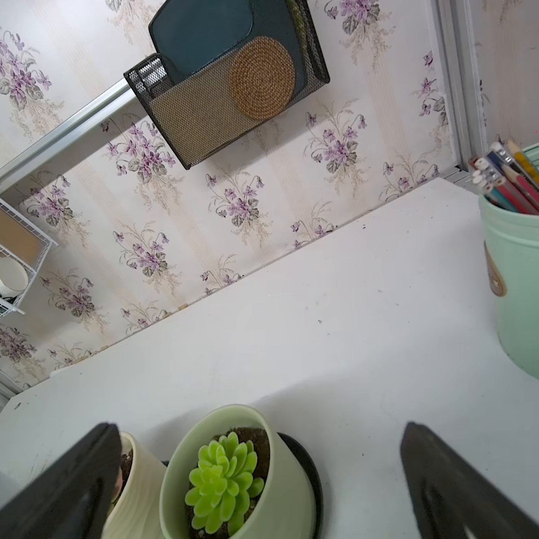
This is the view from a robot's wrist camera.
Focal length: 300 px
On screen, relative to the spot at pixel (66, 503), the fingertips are higher.
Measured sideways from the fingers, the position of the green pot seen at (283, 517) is 1.9 centimetres right.
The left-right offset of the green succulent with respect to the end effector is 2.4 centimetres left.
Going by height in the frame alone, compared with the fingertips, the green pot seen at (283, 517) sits lower.
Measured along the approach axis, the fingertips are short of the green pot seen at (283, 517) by 5.5 centimetres.
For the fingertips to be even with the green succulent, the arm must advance 6.5 centimetres.
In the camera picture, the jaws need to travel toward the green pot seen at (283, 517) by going down.
